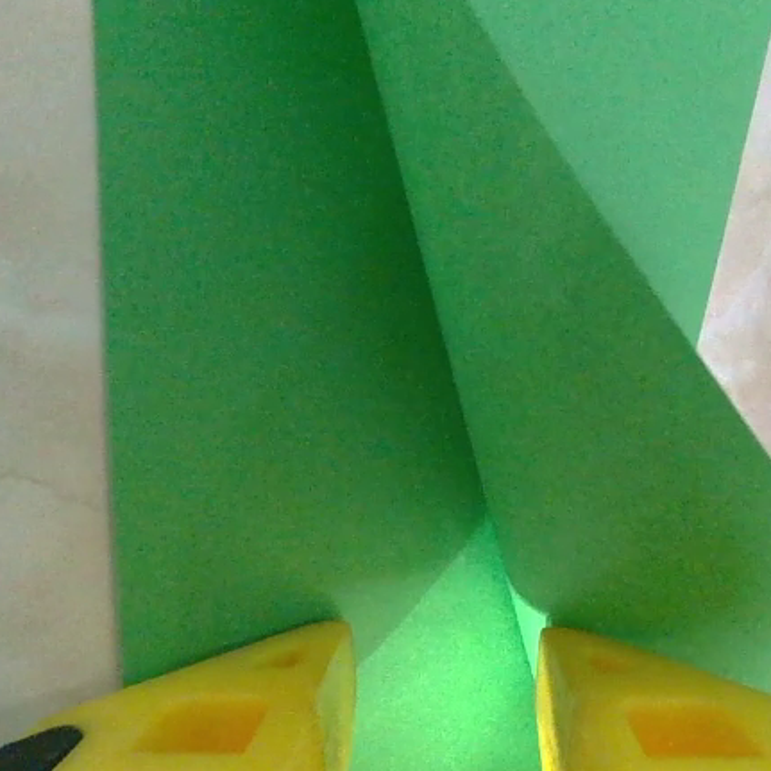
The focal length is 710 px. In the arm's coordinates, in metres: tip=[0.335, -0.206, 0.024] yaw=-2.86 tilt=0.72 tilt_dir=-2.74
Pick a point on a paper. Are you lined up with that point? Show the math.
Paper: pixel (299, 478)
Where the gripper would land if it went straight down: (405, 627)
Offset right in the image: about -0.014 m
Offset up in the image: about 0.029 m
Image right, in the arm's axes = (cos(yaw), sin(yaw)) = (cos(-2.86), sin(-2.86)) = (-0.961, -0.278)
Image up, in the arm's axes = (-sin(yaw), cos(yaw)) = (0.278, -0.961)
Move = offset right * image right + offset up * image up = -0.014 * (-0.961, -0.278) + 0.029 * (0.278, -0.961) = (0.022, -0.024) m
Goal = tip + move = (0.335, -0.206) + (0.022, -0.024) = (0.357, -0.230) m
Length of the move = sqrt(0.022^2 + (-0.024)^2) = 0.033 m
Lined up (within 0.02 m)? 0.033 >= 0.02, so no
